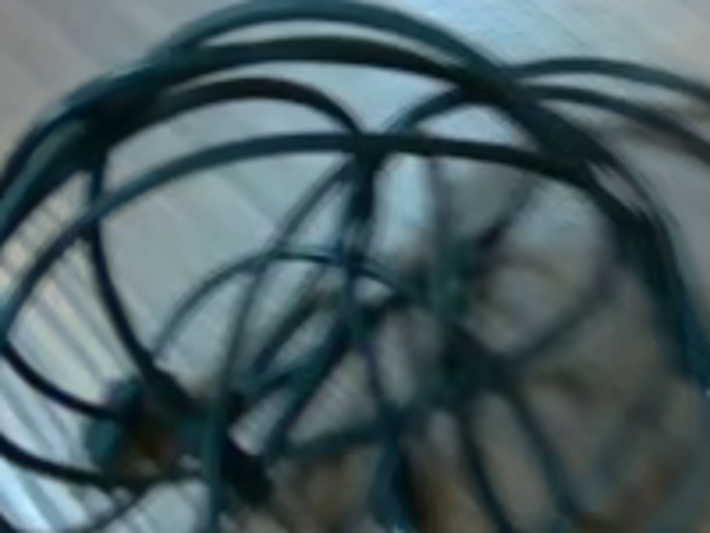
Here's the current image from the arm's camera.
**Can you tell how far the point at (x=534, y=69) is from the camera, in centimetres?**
The point at (x=534, y=69) sits about 27.0 centimetres away.

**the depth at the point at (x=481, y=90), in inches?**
Maybe 10.5 inches.

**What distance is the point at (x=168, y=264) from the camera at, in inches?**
Looks like 11.5 inches.

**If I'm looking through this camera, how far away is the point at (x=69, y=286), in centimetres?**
It's 30.1 centimetres away.

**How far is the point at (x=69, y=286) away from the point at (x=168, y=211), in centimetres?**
Approximately 3.3 centimetres.

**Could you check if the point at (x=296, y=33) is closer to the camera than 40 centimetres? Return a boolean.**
true

